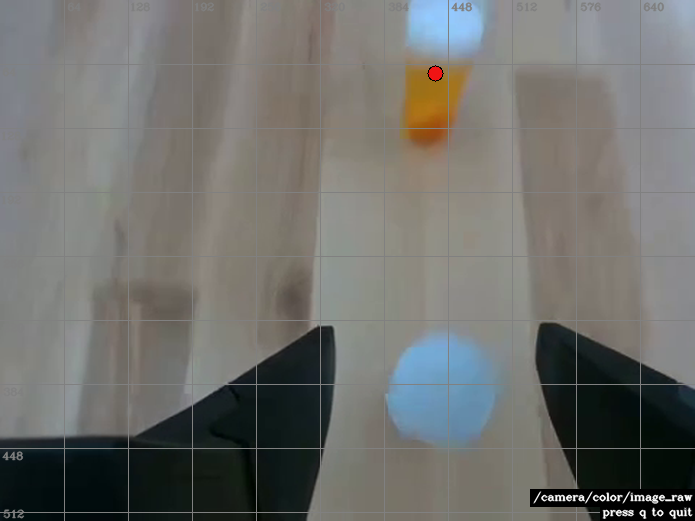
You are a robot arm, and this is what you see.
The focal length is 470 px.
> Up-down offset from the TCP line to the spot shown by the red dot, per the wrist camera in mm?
up 63 millimeters
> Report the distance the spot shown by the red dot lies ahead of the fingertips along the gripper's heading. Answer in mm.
79 millimeters
